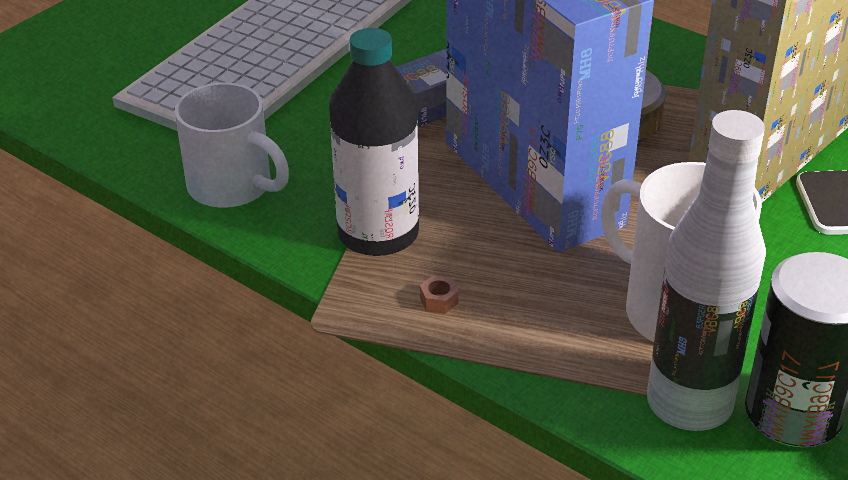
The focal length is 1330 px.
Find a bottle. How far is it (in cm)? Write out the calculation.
Location: (710, 284)
Edge pixels: (666, 260), (760, 279)
Apparent size = √((760 - 666)² + (279 - 260)²) = 96 px
Actual size ≈ 5.9 cm
Distance = focal length × actual size / apparent size = 1330 × 5.9 / 96 = 81.7 cm
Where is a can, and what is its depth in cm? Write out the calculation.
Location: (802, 353)
Edge pixels: (796, 255), (796, 446)
Apparent size = 446 - 255 = 191 px
Actual size ≈ 13.1 cm
Distance = focal length × actual size / apparent size = 1330 × 13.1 / 191 = 91.2 cm
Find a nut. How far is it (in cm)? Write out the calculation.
Location: (439, 288)
Edge pixels: (420, 295), (458, 295)
Apparent size = 458 - 420 = 38 px
Actual size ≈ 2.8 cm
Distance = focal length × actual size / apparent size = 1330 × 2.8 / 38 = 98.0 cm
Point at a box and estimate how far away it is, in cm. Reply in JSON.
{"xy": [549, 105], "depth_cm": 97.3}
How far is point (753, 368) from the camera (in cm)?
88.5
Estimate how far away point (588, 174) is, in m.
1.002
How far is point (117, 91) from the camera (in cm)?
122.1
